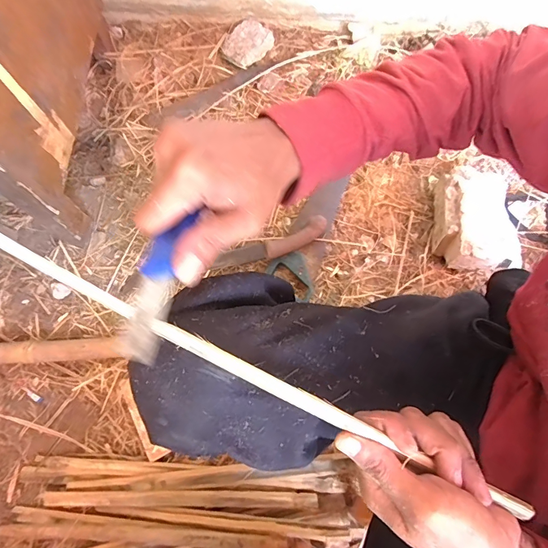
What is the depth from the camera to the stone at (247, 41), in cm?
87.9
